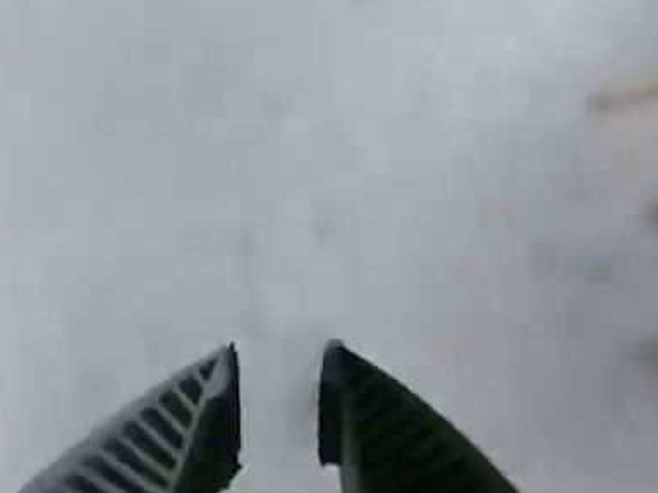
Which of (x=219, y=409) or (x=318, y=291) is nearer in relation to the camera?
(x=219, y=409)

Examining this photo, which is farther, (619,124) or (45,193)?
(45,193)

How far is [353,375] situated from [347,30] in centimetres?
10.6

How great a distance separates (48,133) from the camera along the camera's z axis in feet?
0.74

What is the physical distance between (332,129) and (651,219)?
7.4cm

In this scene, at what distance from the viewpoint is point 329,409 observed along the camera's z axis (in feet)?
0.41

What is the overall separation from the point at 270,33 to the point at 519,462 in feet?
0.41

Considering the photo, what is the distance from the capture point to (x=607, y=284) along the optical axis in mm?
152

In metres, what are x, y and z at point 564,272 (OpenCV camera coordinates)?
(0.046, 0.005, 0.155)

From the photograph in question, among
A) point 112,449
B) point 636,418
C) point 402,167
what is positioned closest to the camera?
point 112,449

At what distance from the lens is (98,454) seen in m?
0.10

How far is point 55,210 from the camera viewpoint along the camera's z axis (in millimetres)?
213

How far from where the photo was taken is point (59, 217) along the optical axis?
0.21m

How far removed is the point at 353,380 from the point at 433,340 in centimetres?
4.2

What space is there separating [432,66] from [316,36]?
0.03 metres

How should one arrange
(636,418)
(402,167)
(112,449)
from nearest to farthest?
(112,449) < (636,418) < (402,167)

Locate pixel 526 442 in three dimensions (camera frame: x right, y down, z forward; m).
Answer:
(0.036, 0.036, 0.147)

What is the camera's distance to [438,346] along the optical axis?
15.9cm

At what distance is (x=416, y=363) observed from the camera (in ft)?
0.52

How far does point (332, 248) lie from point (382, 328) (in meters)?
0.02

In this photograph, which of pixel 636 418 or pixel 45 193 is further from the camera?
pixel 45 193

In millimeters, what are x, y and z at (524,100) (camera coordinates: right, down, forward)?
(43, -32, 172)

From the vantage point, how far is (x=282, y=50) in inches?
8.04
